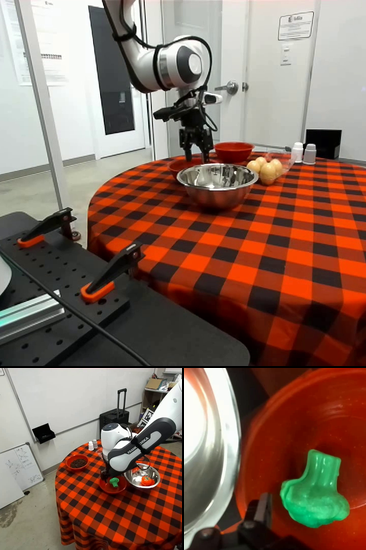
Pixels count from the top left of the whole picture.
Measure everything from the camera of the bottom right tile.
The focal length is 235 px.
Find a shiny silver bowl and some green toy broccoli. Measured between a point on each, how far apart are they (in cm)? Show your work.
Shiny silver bowl: at (226, 438), depth ≈ 13.3 cm
Green toy broccoli: at (316, 496), depth ≈ 17.5 cm
Difference in the image plane ≈ 6.6 cm
Depth difference = 17.5 - 13.3 = 4.2 cm
Total distance = sqrt(difference in the image plane^2 + depth difference^2) = sqrt(6.6^2 + 4.2^2) = 7.8 cm
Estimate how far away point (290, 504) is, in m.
0.178
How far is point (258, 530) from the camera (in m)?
0.111
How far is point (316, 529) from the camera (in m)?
0.221
